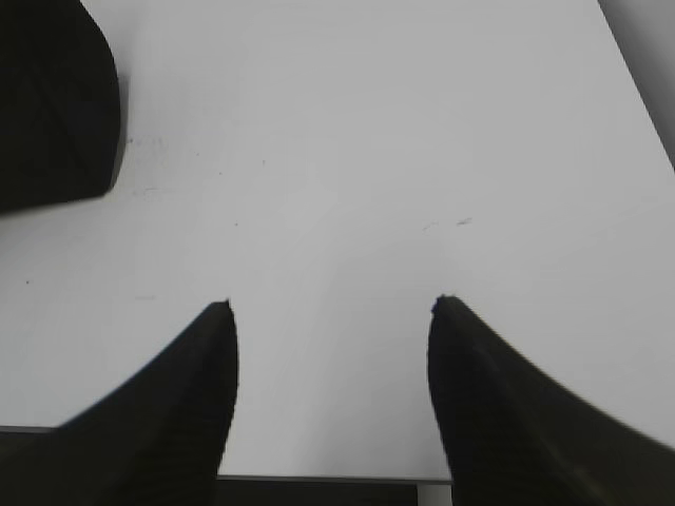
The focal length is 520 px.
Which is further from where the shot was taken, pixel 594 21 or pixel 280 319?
pixel 594 21

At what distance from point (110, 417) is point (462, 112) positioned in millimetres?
427

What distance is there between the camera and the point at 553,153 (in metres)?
0.427

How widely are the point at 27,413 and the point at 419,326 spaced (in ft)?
0.820

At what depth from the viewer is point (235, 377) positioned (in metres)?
0.117

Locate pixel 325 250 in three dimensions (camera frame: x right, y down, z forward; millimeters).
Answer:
(-11, 12, 379)

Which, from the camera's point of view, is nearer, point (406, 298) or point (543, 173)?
point (406, 298)

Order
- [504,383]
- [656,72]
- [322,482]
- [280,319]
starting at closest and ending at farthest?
[504,383] → [322,482] → [280,319] → [656,72]

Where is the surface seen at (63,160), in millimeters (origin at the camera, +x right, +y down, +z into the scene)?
(-199, -53, 376)

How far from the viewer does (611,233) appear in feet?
1.260

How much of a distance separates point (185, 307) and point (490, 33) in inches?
15.29

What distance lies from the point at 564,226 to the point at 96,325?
1.115 ft

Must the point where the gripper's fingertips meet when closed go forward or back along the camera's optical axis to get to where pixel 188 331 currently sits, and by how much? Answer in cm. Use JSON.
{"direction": "back", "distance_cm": 2.1}

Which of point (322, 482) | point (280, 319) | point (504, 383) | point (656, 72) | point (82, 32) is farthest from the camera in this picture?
point (656, 72)

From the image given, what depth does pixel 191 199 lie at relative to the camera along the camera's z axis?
40.7 cm

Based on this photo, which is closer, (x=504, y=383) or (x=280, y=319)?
(x=504, y=383)

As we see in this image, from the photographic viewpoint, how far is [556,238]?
382 millimetres

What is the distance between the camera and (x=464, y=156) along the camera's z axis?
1.400 ft

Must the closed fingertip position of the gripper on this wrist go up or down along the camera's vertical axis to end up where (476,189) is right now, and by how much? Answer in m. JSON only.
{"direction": "up", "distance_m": 0.061}

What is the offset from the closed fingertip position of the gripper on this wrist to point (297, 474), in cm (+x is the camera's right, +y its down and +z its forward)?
(-2.3, 11.3, 17.8)

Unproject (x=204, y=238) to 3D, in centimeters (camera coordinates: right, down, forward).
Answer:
(-10.1, 0.4, 38.6)

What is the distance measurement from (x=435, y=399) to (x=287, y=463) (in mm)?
214

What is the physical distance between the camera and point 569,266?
36.9cm

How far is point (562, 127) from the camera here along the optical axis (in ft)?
1.453

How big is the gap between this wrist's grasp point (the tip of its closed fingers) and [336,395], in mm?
214

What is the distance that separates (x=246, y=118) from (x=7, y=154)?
0.593 ft

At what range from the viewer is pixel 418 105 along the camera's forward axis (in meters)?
0.460
